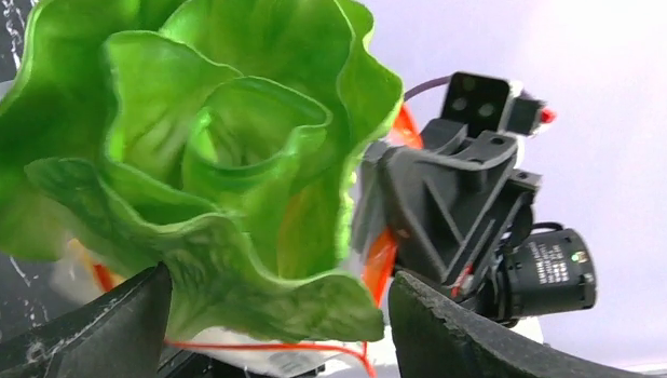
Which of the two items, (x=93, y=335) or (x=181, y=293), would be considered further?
(x=181, y=293)

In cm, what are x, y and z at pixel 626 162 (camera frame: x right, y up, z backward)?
(39.6, 3.4, -68.0)

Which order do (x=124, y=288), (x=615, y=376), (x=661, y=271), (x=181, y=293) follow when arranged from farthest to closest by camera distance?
(x=661, y=271) > (x=181, y=293) > (x=124, y=288) > (x=615, y=376)

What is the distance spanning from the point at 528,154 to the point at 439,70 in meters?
0.177

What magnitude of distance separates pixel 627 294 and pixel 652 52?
0.332 m

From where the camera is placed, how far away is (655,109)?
0.660 metres

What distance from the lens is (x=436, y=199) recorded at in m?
0.232

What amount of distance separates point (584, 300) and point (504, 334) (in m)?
0.256

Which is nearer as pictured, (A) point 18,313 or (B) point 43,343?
(B) point 43,343

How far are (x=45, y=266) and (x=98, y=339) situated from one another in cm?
39.3

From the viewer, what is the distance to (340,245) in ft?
0.414

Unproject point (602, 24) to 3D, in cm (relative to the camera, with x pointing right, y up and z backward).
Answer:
(34.8, 21.3, -65.8)

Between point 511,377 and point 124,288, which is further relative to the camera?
point 124,288

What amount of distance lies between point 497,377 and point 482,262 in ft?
0.643

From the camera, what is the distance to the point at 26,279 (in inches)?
15.18

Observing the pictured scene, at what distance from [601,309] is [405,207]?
64.6cm

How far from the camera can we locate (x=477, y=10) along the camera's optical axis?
0.693 metres

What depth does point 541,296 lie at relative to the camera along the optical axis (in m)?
0.313

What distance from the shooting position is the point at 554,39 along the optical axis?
67.5 centimetres

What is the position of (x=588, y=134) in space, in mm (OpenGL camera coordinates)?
(348, 74, -685)

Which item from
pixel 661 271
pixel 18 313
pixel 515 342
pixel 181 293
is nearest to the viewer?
pixel 515 342

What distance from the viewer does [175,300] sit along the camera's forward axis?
0.141 metres

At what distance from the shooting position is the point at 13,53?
0.448 metres
